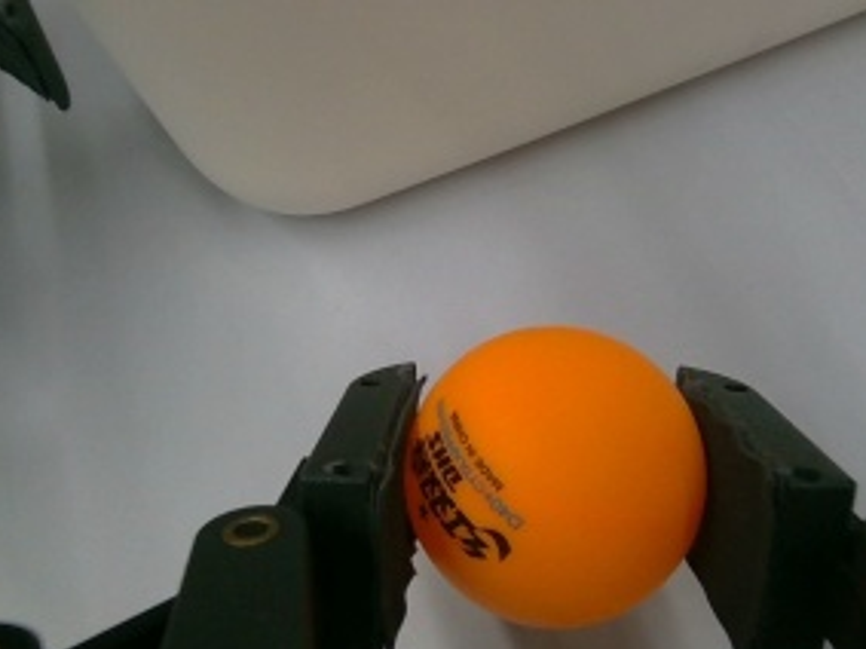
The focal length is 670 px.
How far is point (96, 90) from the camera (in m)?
0.197
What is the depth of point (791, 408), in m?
0.136
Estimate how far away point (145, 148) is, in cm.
18.5
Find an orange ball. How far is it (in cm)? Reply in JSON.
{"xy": [555, 463], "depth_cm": 6.3}
